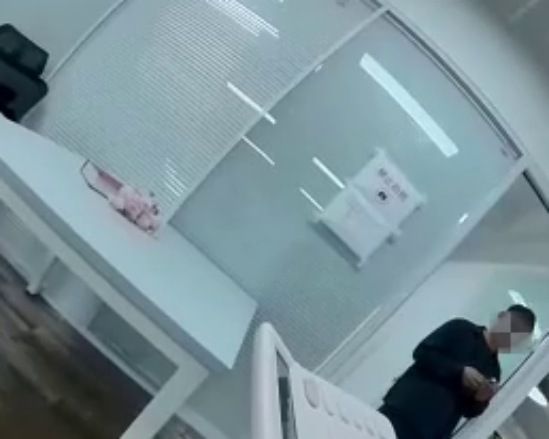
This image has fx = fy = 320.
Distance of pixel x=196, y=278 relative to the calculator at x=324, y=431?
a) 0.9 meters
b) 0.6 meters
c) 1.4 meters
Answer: a
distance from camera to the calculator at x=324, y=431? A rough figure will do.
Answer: 0.1 meters
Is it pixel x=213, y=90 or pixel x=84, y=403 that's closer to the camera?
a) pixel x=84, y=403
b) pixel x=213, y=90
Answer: a
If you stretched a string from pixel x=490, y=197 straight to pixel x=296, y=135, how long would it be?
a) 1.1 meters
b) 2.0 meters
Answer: a
